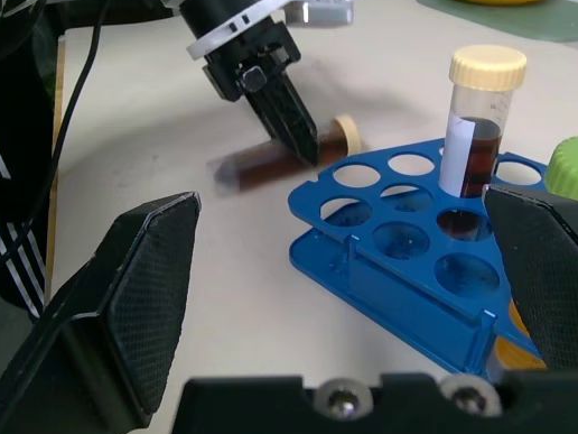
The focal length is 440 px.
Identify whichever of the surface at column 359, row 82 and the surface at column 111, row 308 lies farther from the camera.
the surface at column 359, row 82

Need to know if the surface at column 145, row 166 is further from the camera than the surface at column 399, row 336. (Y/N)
Y

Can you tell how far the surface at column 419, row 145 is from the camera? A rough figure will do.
about 274 millimetres

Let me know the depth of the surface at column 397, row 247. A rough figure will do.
about 217 millimetres

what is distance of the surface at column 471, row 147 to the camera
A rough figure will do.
about 212 millimetres

